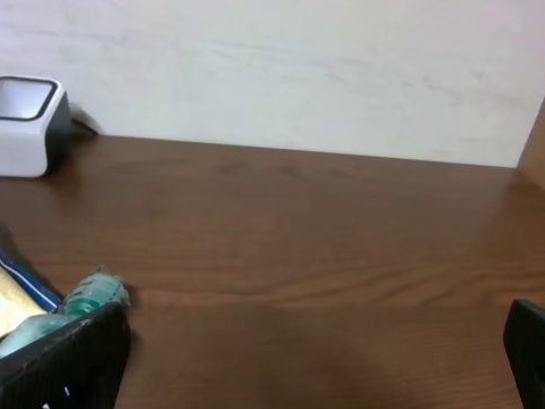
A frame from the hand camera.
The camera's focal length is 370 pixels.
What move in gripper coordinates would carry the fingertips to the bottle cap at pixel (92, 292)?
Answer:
Left 15.1 cm / down 8.8 cm / forward 12.9 cm
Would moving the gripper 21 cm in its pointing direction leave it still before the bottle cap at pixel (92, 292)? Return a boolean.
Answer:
False
